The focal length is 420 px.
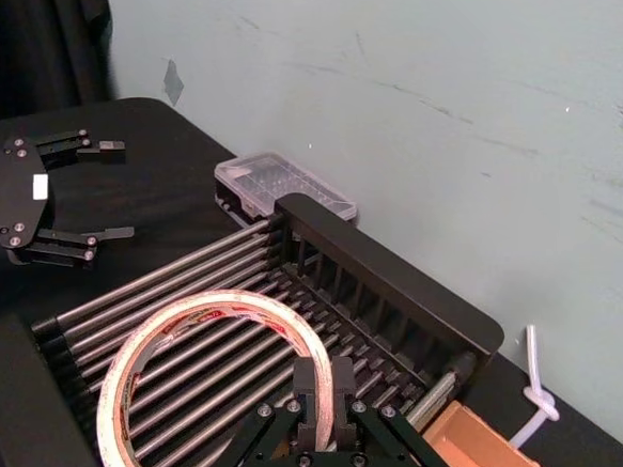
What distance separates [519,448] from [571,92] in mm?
250

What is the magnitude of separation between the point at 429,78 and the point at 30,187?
303 millimetres

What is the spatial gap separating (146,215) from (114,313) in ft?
0.695

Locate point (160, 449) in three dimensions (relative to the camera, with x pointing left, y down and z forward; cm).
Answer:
(10.1, 14.5, 27.8)

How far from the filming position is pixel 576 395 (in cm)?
33.8

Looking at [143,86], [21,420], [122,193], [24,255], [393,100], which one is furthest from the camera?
[143,86]

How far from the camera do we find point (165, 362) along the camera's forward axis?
322 millimetres

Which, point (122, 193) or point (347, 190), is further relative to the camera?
point (122, 193)

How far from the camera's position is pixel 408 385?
32.7 centimetres

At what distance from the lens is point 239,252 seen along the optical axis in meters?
0.364

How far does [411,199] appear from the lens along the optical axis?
396mm

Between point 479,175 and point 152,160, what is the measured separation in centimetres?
44.1

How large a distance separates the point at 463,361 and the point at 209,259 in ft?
0.677

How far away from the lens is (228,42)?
538 millimetres

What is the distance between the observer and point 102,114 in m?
0.692

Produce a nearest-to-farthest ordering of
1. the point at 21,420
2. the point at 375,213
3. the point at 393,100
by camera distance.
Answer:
1. the point at 21,420
2. the point at 393,100
3. the point at 375,213

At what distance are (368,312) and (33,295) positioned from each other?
0.995 ft

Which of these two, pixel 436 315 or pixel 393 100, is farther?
pixel 393 100

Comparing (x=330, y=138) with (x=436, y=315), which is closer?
(x=436, y=315)

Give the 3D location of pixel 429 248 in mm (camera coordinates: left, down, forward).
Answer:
(-112, 14, 403)

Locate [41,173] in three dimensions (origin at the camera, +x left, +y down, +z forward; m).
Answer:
(0.186, -0.041, 0.286)

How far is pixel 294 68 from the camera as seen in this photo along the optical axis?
0.459 m

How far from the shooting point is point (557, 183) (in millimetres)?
293
